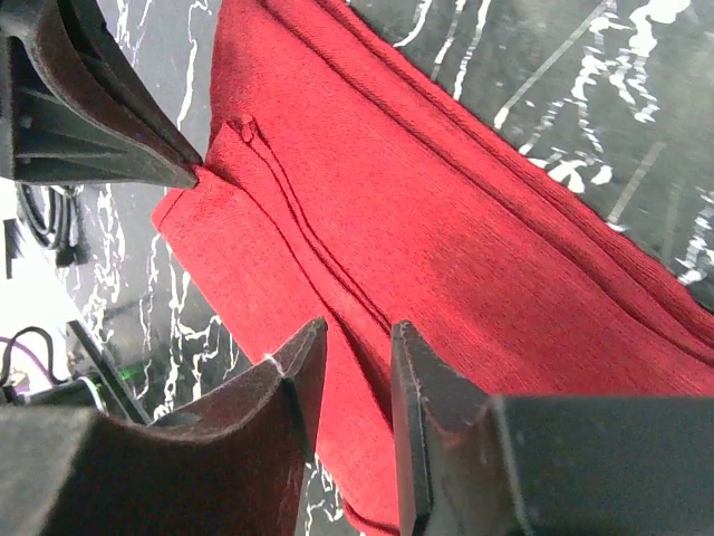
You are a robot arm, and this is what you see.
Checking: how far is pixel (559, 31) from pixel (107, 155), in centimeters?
19.3 cm
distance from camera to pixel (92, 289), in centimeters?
47.1 cm
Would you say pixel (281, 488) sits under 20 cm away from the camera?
Yes
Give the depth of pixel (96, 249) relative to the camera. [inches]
17.4 in
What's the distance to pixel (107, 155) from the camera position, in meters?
0.224 m
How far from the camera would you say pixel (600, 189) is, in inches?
5.7 in
